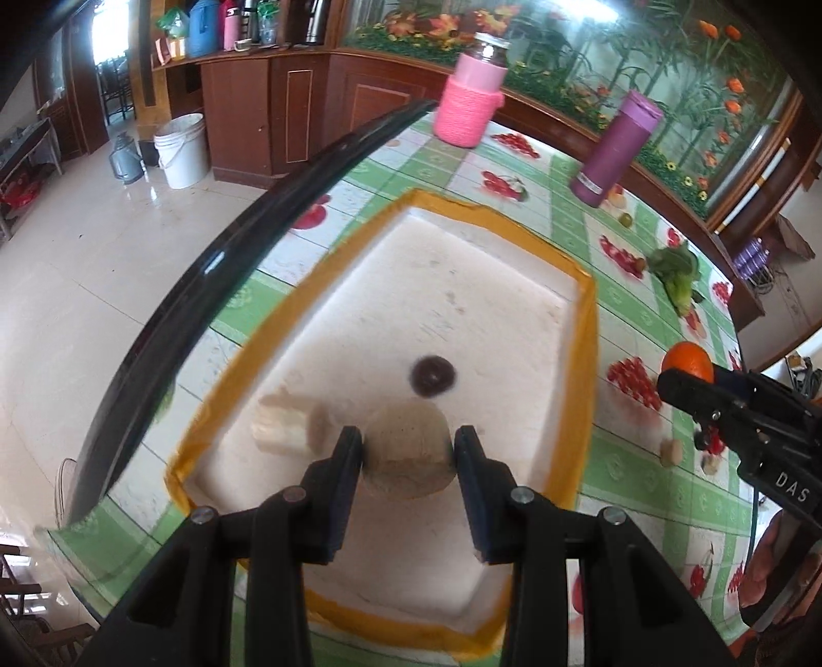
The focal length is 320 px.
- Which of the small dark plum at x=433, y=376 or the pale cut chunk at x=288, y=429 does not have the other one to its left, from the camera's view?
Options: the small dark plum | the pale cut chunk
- the pale cut chunk
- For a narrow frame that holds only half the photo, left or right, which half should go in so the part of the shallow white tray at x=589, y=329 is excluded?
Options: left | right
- left
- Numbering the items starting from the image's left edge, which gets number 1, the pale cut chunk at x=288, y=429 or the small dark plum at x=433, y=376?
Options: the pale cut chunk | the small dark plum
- the pale cut chunk
